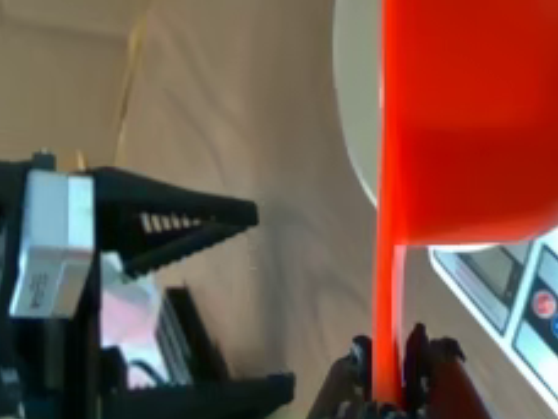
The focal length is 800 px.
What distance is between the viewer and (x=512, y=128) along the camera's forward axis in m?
0.087

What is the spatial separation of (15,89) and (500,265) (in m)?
0.829

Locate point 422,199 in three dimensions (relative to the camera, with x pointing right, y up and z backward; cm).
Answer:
(1.6, 0.1, -8.9)

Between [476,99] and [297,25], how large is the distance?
0.534 metres

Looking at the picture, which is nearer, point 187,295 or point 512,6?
point 512,6

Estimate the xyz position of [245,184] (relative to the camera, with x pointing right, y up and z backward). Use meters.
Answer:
(-0.026, 0.022, -0.694)

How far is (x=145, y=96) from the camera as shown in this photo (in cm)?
101.1

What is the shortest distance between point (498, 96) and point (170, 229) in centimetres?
33.1

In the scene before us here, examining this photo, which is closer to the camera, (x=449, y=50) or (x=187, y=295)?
(x=449, y=50)

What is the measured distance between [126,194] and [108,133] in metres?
0.752

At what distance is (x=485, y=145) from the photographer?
0.087 meters

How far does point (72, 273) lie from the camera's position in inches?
11.63

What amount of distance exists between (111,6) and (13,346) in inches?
30.33

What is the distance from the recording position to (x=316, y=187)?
56.8 centimetres

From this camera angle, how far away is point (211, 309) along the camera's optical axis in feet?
2.500

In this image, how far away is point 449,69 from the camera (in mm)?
85

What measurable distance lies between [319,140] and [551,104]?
0.481 meters

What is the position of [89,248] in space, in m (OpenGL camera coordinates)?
(-0.065, -0.013, -0.291)

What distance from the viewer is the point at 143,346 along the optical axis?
0.863 meters

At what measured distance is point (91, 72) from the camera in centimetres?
105.9
